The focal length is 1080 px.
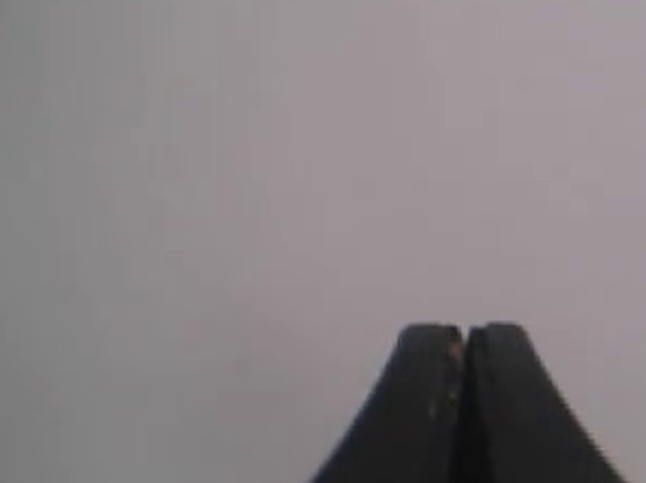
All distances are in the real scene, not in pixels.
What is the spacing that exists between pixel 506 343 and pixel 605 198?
56.2 centimetres

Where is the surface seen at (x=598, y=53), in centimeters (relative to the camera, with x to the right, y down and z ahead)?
(16.8, -11.4, 64.3)

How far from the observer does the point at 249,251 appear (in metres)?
0.700

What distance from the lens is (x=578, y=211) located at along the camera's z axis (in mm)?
655

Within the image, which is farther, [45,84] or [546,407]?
[45,84]

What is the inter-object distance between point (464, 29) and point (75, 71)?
24.8cm

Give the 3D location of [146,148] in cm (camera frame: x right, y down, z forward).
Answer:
(-11.1, -6.0, 70.5)

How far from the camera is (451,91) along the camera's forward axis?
0.665 metres

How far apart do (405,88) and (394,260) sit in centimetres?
10.7

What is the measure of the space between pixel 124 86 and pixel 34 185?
0.085m

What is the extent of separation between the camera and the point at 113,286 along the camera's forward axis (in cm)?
71.9

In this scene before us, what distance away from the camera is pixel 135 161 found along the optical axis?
70.7 cm

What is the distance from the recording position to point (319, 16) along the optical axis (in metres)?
0.676

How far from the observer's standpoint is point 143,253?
713 mm

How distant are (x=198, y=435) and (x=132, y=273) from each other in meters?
0.110

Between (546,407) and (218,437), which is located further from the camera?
(218,437)

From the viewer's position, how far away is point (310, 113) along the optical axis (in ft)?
2.241

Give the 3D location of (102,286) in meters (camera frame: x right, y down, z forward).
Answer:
(-0.138, 0.027, 0.721)

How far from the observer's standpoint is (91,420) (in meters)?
0.735

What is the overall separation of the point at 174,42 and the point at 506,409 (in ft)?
2.048

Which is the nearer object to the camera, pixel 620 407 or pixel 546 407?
pixel 546 407
